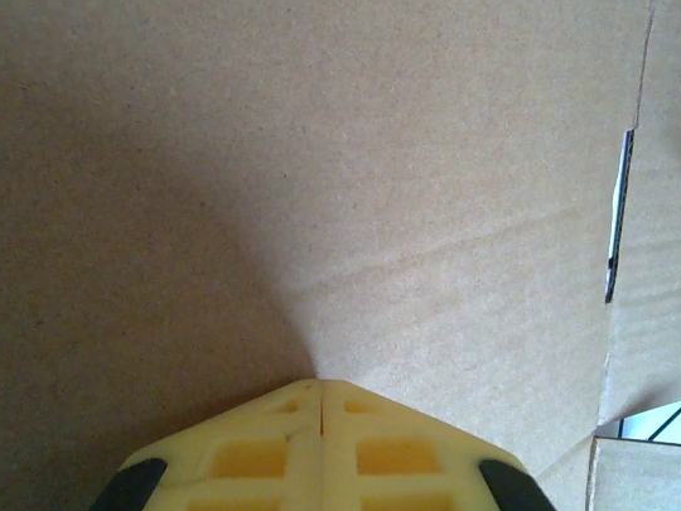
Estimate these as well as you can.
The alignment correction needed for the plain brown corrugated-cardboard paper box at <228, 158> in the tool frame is 1.4 centimetres to the left and 4.6 centimetres up.
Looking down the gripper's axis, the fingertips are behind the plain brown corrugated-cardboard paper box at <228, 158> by 0.7 centimetres.
